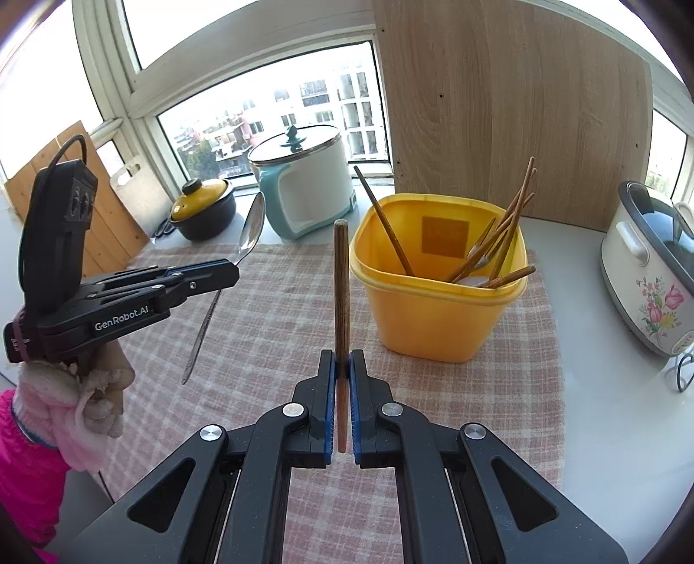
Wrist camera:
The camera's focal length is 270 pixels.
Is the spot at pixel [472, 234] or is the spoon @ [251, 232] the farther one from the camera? The spot at pixel [472, 234]
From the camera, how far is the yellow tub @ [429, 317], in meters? 0.203 meters
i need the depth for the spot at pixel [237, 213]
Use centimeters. 58.2 centimeters
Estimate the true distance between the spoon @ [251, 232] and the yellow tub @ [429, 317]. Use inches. 6.3 inches
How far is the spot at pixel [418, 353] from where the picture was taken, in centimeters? 27.0 centimeters
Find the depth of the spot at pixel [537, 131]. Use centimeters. 29.2 centimeters
